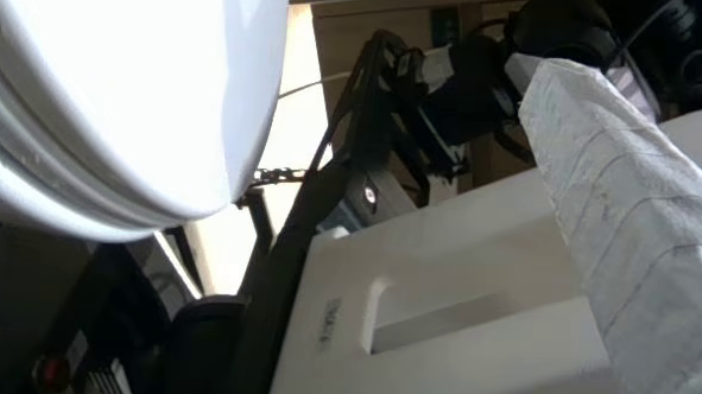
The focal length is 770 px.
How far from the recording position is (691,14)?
0.622 m

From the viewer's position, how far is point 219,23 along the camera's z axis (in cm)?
30.6

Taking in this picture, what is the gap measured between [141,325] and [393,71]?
12.91 inches

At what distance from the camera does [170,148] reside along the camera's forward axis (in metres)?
0.257

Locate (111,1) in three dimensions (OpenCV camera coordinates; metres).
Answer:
(-0.070, -0.058, 0.215)

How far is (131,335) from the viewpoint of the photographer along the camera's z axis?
0.682 meters

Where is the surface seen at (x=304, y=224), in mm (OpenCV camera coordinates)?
(-35, 19, 550)

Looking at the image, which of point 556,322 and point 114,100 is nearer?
point 114,100

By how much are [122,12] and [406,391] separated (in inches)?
9.22

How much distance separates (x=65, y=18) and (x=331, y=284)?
12.41 inches

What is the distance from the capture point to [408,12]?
1.217 m

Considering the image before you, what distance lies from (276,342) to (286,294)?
0.128 ft

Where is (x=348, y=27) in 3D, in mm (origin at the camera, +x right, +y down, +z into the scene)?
(-7, -271, 1231)

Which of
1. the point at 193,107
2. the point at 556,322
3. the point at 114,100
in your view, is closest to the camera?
the point at 114,100

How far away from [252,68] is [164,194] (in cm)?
11.2

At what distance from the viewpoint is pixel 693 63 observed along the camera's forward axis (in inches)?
25.10

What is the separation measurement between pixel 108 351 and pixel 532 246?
385 mm

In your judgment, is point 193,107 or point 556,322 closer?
point 193,107

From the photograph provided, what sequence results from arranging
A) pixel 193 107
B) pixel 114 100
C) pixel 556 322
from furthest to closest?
1. pixel 556 322
2. pixel 193 107
3. pixel 114 100

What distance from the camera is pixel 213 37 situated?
0.300 metres

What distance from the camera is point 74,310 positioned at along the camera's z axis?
55.9cm

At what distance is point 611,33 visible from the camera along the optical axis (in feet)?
2.105
